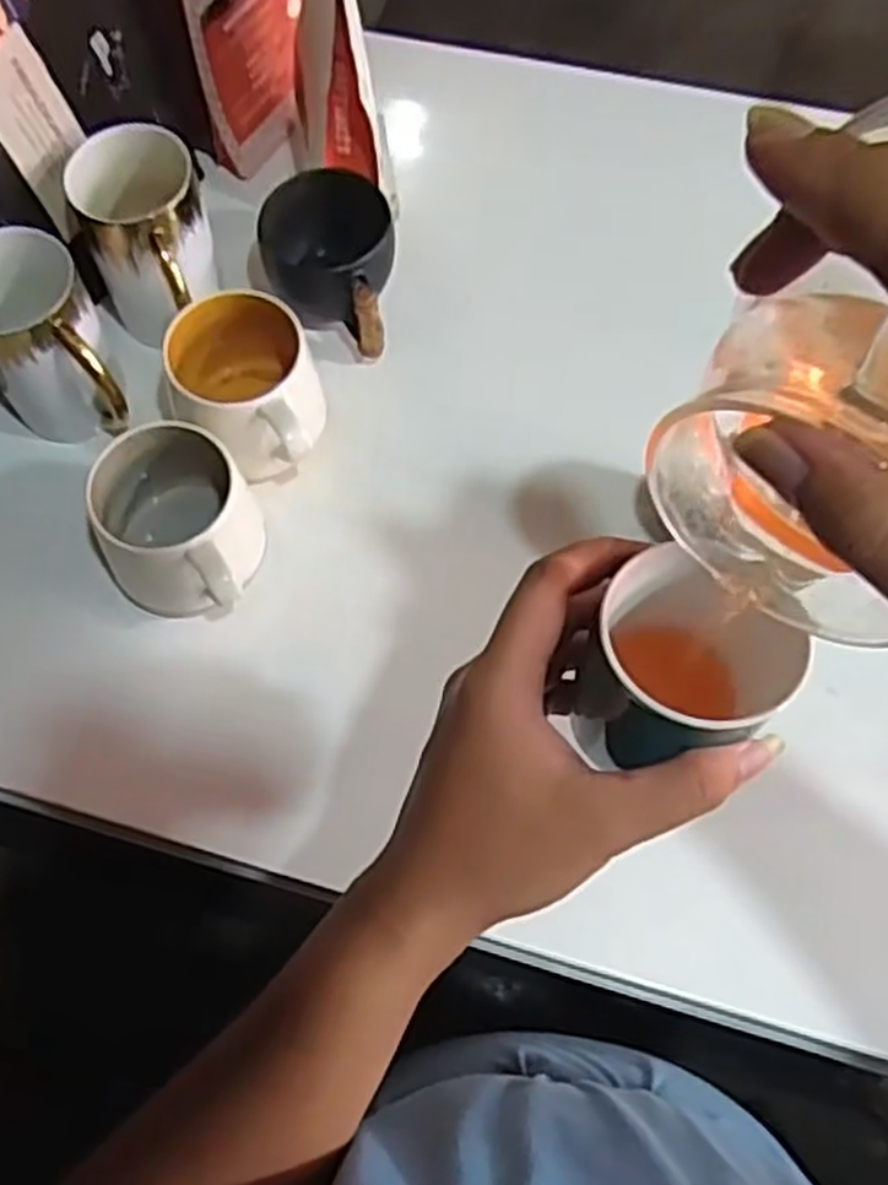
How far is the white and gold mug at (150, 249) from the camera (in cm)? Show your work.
Endpoints: (95, 132), (159, 347)
Real span ≈ 13.3 cm
Span in pixels = sqrt((159 - 95)^2 + (347 - 132)^2) = 224 px
Focal length ≈ 940 px
Distance from the camera = focal length * real span / span in pixels = 940 * 13.3 / 224 = 55.8 cm
